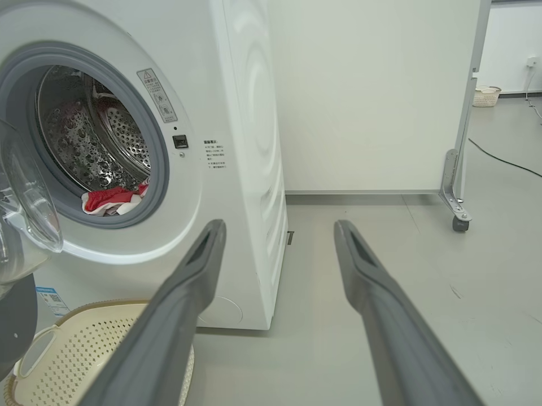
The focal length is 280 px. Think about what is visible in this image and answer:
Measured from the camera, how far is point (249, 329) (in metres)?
0.684

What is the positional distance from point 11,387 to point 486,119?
9.335ft

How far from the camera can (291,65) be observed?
0.934 meters

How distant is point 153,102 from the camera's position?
17.24 inches

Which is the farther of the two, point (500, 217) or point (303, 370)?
point (500, 217)

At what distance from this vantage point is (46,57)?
1.388 feet

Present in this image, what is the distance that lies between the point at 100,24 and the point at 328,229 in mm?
876

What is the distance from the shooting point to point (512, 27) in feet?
8.017

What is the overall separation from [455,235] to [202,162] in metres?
0.904

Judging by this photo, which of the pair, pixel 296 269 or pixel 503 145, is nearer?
pixel 296 269

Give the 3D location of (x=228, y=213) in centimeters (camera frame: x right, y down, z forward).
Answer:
(-7.6, 1.9, 49.3)

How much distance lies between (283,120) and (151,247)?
663mm

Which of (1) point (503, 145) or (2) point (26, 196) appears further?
(1) point (503, 145)

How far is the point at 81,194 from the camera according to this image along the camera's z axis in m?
0.595

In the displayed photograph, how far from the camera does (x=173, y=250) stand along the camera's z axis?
1.802 feet

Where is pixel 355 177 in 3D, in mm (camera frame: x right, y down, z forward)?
(324, -98, 1095)

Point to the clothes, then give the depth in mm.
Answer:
(110, 201), 587 mm

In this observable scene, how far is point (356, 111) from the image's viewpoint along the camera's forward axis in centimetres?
97.3
